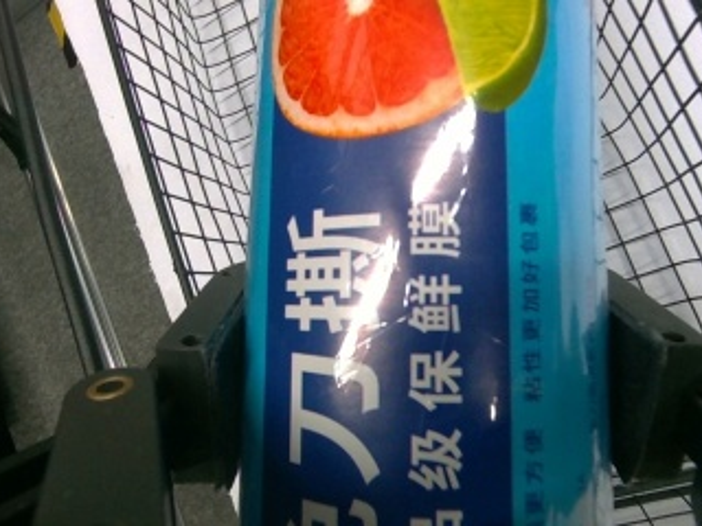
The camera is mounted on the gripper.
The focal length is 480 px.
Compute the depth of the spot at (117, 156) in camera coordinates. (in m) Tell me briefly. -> Approximately 0.247 m.
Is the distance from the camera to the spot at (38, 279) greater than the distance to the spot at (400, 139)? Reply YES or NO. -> YES
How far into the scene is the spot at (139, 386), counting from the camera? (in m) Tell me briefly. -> 0.067 m, roughly.
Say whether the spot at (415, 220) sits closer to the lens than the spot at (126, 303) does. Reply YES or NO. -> YES
